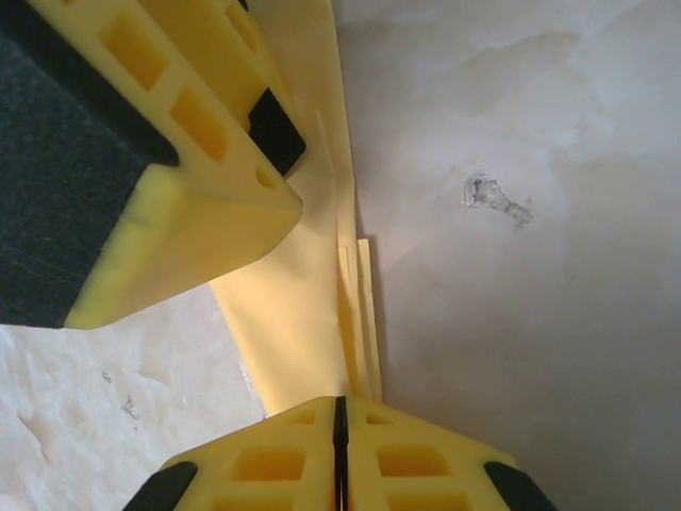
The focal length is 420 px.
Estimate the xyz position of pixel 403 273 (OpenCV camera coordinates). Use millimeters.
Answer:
(13, 3, 90)

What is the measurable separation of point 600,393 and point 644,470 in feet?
0.04

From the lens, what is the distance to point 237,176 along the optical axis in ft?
0.20

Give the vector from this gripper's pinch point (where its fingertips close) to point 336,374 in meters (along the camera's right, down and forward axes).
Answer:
(-0.002, -0.009, 0.002)

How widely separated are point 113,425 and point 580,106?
0.16 meters

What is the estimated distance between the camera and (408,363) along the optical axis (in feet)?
0.29

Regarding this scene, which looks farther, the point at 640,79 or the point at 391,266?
the point at 391,266

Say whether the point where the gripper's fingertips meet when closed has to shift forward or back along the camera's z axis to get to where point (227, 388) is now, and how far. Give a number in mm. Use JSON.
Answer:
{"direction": "forward", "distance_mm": 21}

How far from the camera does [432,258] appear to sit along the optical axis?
0.284 feet

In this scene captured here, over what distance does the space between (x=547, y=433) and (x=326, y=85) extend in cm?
8.6

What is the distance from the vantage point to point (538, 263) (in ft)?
0.25

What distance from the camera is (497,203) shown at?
8.0 cm

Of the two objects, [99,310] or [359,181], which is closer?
[99,310]

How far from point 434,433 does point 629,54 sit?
0.238 ft

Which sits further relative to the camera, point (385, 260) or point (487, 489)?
point (385, 260)

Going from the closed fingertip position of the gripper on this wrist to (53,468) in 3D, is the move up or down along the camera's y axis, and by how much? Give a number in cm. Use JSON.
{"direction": "down", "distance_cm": 4.4}

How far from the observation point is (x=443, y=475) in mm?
66

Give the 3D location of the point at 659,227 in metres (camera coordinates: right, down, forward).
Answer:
(0.053, -0.005, 0.068)

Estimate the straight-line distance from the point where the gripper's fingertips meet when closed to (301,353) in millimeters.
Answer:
18

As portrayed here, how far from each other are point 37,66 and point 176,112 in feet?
0.07

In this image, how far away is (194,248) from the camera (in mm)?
61

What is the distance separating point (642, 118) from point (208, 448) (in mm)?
90

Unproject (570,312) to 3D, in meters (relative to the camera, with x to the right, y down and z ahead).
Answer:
(0.041, 0.009, 0.075)

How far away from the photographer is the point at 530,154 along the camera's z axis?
0.08 m

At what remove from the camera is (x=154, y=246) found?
53mm
